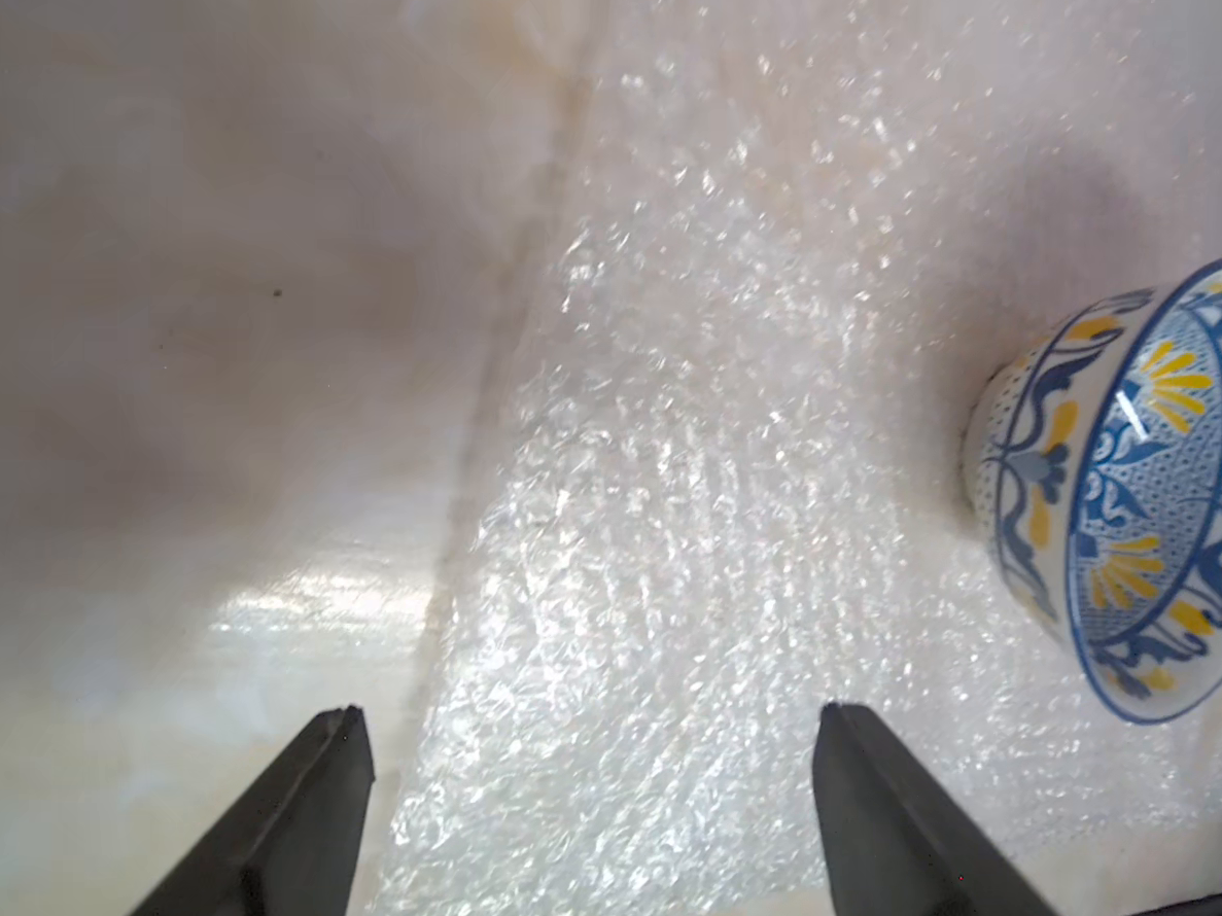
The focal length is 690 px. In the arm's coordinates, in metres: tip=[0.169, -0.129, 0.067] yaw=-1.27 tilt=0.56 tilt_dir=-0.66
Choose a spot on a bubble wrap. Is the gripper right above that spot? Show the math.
Bubble wrap: at (939, 113)
Spot straight below the gripper: (456, 583)
Error right in the image ≈ 0.136 m
Error up in the image ≈ 0.098 m
Image right, in the arm's axes = (cos(yaw), sin(yaw)) = (cos(-1.27), sin(-1.27)) = (0.296, -0.955)
Image up, in the arm's axes = (-sin(yaw), cos(yaw)) = (0.955, 0.296)
Move = error right · image right + error up · image up = 0.136 · (0.296, -0.955) + 0.098 · (0.955, 0.296) = (0.134, -0.101) m
Target = tip + move = (0.169, -0.129) + (0.134, -0.101) = (0.303, -0.230) m
Length of the move = √(0.134² + (-0.101)²) = 0.168 m
Lined up (within 0.02 m)? 0.168 ≥ 0.02, so no
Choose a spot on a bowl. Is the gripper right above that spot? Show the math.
Bowl: at (1145, 434)
Spot straight below the gripper: (456, 583)
Error right in the image ≈ 0.230 m
Error up in the image ≈ 0.007 m
Image right, in the arm's axes = (cos(yaw), sin(yaw)) = (cos(-1.27), sin(-1.27)) = (0.296, -0.955)
Image up, in the arm's axes = (-sin(yaw), cos(yaw)) = (0.955, 0.296)
Move = error right · image right + error up · image up = 0.230 · (0.296, -0.955) + 0.007 · (0.955, 0.296) = (0.075, -0.218) m
Target = tip + move = (0.169, -0.129) + (0.075, -0.218) = (0.244, -0.347) m
Length of the move = √(0.075² + (-0.218)²) = 0.231 m
Lined up (within 0.02 m)? 0.231 ≥ 0.02, so no
